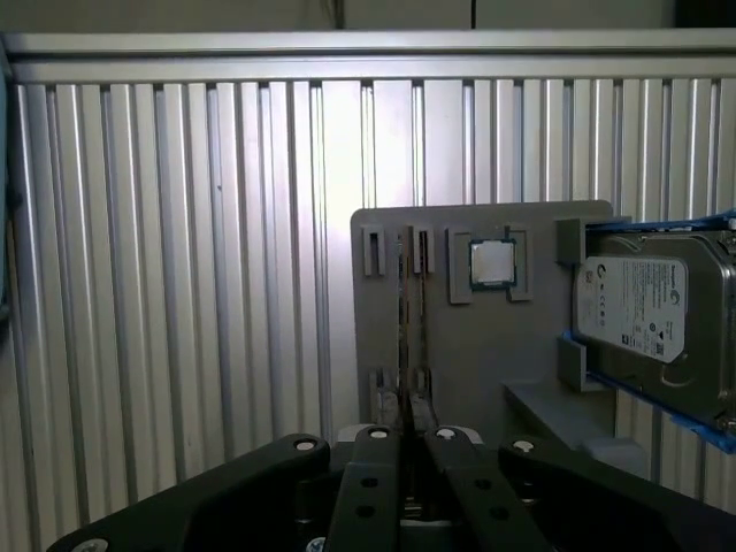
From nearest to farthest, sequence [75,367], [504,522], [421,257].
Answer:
[504,522], [421,257], [75,367]

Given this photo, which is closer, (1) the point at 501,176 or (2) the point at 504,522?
(2) the point at 504,522

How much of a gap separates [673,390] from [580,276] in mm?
110

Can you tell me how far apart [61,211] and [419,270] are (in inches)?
10.92

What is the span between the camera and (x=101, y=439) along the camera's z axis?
362mm

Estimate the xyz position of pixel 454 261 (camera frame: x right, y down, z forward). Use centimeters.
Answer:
(6.4, -1.5, 34.2)

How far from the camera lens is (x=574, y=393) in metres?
0.362

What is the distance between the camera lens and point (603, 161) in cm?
35.6

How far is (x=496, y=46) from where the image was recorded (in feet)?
1.129

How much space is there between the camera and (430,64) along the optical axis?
1.134 ft

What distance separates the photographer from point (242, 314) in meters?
0.356

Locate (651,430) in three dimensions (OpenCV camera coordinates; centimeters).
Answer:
(23.6, 12.5, 37.5)

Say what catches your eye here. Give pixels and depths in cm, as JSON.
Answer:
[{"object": "grey fixture", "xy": [460, 344], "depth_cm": 35.5}]

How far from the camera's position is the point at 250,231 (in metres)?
0.352

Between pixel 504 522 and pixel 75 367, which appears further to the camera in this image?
pixel 75 367

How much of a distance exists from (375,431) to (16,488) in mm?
390

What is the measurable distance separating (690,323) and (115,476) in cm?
41.6

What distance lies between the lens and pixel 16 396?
1.166 feet
